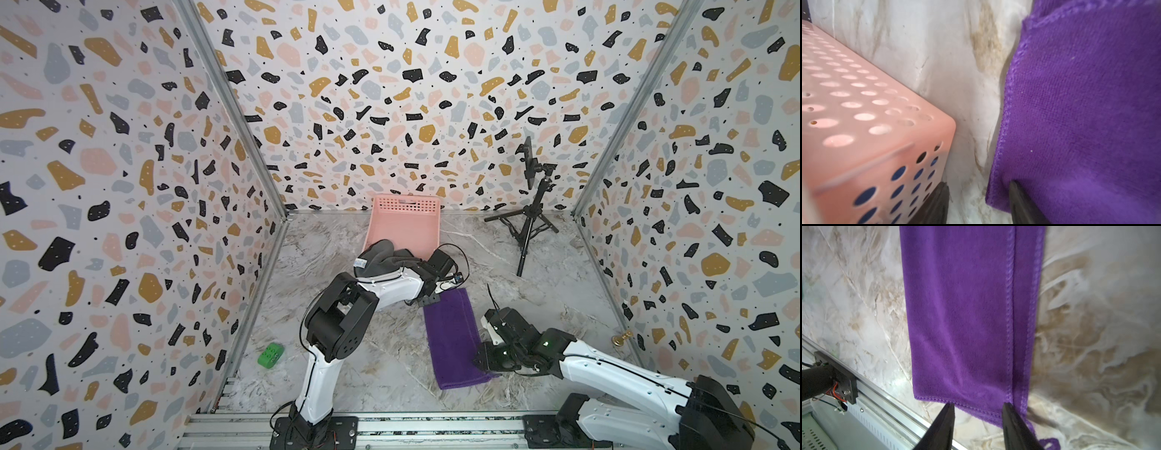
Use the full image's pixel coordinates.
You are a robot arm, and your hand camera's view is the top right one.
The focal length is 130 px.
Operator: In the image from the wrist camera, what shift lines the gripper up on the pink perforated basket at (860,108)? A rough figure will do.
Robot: 65 mm left and 61 mm up, roughly.
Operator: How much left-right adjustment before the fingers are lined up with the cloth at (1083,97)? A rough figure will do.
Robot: Something like 53 mm right.
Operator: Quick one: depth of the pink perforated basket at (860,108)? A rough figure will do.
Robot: Its depth is about 68 mm.
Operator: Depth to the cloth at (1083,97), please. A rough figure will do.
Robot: The cloth at (1083,97) sits about 63 mm away.
